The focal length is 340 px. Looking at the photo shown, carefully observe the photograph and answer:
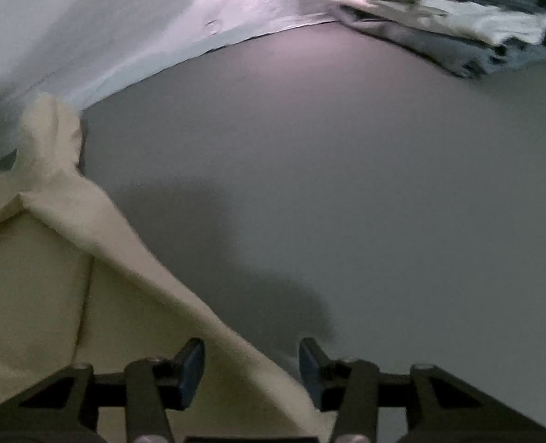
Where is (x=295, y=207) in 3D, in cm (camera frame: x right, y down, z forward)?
(1.5, -1.0, 23.8)

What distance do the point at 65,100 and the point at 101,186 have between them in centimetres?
27.7

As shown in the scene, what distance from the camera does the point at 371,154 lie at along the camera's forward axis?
0.266 meters

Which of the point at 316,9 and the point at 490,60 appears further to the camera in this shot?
the point at 316,9

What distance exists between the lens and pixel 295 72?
1.301 feet

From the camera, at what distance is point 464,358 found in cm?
14.8

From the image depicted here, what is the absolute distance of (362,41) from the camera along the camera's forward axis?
45.5cm

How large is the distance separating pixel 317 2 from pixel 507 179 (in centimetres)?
49.6

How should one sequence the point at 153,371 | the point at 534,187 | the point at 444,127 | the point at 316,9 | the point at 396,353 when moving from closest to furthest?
the point at 153,371 < the point at 396,353 < the point at 534,187 < the point at 444,127 < the point at 316,9

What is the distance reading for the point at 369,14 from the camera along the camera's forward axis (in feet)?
1.482

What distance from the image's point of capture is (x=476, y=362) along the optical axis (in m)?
0.145

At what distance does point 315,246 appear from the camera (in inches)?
8.39

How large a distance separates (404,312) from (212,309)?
4.32 inches

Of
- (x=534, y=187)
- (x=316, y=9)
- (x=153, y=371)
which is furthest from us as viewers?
(x=316, y=9)

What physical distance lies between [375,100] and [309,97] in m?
0.068

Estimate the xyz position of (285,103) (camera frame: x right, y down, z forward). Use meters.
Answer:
(0.013, -0.123, 0.341)

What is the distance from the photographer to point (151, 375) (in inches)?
3.11

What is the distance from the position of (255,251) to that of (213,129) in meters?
0.164

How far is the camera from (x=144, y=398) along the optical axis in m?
0.066

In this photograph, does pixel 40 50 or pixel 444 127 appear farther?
pixel 40 50

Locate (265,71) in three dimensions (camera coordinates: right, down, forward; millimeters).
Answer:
(-7, -195, 413)

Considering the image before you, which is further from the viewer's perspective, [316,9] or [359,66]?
[316,9]

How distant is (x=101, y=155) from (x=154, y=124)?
0.228ft
